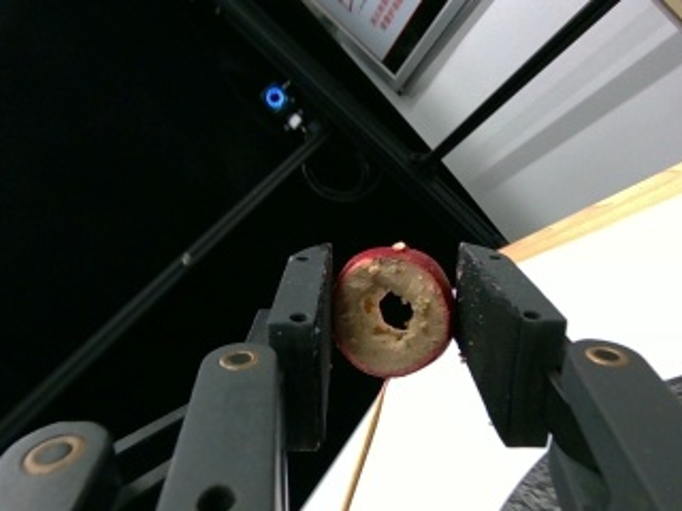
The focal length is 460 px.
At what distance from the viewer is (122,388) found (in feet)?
3.739

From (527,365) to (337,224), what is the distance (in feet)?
4.704

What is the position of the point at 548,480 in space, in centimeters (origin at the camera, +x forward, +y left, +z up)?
(21.9, -10.1, -10.9)

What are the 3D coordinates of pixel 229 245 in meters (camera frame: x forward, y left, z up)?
(1.330, 0.318, 0.027)

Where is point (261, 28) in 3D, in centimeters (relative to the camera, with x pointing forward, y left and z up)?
(140.7, 24.2, 68.8)

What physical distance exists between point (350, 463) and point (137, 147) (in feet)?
3.728

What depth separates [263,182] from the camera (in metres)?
1.407

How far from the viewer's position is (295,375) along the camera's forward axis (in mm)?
75

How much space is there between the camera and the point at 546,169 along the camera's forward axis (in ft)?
5.096

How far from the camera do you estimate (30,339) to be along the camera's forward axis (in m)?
1.106

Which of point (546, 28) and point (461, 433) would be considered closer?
point (461, 433)

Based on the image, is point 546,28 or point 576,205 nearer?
point 546,28

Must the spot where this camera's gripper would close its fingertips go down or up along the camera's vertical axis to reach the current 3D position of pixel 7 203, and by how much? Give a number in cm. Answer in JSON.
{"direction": "up", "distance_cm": 13.7}

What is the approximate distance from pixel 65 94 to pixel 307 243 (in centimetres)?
77.3

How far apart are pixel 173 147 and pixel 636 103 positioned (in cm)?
132.7

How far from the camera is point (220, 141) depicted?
140.9 centimetres

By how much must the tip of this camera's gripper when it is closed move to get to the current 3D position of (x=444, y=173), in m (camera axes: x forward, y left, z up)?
(1.428, -0.334, 0.283)

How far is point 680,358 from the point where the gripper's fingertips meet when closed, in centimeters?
20.9

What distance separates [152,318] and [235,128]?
24.56 inches

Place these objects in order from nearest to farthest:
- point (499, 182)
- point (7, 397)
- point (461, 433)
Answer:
point (461, 433) → point (7, 397) → point (499, 182)

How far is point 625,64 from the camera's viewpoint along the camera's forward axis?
1.239m

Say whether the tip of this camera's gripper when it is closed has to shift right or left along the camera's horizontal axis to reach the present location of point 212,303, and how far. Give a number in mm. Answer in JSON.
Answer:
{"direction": "left", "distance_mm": 364}

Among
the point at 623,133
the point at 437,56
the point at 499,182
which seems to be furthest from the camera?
the point at 499,182

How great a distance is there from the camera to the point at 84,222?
120.8 cm

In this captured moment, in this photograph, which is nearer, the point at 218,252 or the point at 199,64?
the point at 218,252

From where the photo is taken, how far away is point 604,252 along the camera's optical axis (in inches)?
14.61

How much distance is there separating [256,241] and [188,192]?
0.773 feet
